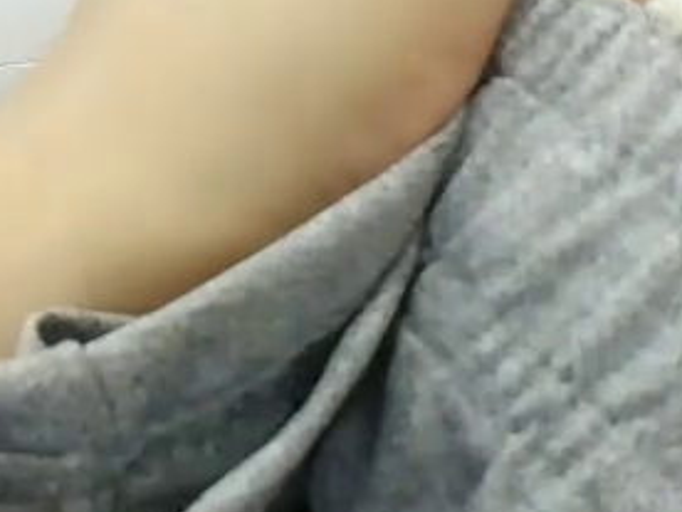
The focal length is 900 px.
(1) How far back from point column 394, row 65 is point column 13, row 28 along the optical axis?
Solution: 159.1 cm
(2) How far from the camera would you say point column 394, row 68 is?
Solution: 11.2 cm
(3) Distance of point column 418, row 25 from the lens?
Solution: 11.2 cm
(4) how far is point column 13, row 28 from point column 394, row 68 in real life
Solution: 178.3 cm
